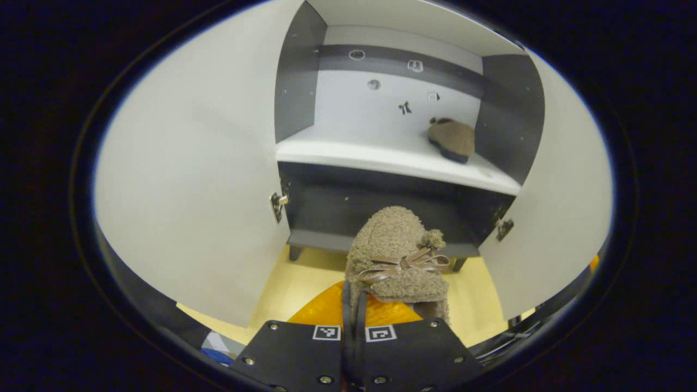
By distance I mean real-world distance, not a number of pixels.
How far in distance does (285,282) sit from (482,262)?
406mm

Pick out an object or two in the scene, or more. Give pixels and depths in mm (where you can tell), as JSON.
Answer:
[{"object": "wooden tabletop", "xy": [283, 288], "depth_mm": 233}, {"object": "shoe cabinet", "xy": [297, 81]}]

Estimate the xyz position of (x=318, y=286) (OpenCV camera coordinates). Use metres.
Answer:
(-0.049, 0.163, 0.247)

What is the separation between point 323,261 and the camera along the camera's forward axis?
0.293m

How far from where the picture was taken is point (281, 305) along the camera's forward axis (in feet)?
0.670

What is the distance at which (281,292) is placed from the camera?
227 millimetres

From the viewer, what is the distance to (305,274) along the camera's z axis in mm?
265

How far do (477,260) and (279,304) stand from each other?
1.321 feet

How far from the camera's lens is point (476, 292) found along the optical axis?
21.5cm

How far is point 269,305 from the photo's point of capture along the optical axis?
201mm

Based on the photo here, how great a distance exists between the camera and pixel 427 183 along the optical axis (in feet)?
1.016

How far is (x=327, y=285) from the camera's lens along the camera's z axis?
0.821 ft

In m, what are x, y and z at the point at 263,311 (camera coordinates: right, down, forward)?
(-0.132, 0.198, 0.188)
